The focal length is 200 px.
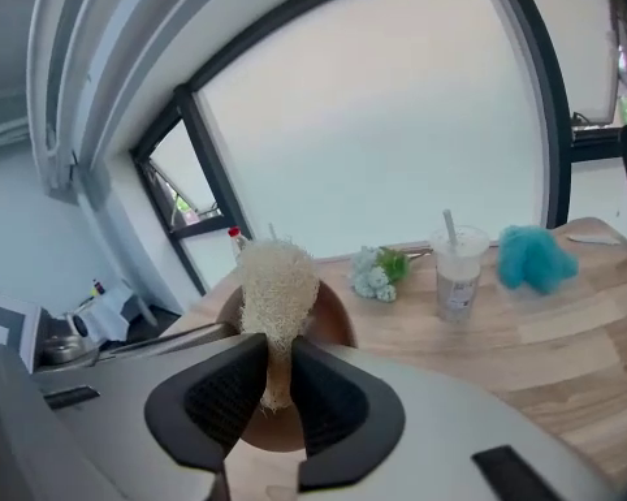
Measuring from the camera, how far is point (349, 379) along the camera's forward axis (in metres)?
0.067

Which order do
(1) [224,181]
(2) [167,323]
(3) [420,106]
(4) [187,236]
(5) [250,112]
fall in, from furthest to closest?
(2) [167,323], (4) [187,236], (1) [224,181], (5) [250,112], (3) [420,106]

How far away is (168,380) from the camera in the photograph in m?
0.051

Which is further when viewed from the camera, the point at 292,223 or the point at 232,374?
the point at 292,223

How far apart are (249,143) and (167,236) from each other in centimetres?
118.7

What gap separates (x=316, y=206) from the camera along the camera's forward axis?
3.220 ft

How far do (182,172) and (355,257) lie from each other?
1.454 meters

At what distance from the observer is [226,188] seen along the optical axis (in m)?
1.028

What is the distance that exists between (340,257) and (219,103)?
102.4cm

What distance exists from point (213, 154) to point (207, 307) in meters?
0.855

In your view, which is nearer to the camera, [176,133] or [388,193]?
[388,193]

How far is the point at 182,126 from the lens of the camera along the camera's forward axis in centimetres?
97.4

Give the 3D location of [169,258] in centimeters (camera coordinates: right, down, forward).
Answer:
(-126.6, 9.0, 146.2)

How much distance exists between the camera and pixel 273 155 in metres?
0.906

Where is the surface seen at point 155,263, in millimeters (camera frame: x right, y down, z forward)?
(-1328, 135, 1345)

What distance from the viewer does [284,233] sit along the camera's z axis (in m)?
1.140

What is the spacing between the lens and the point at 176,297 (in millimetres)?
1500
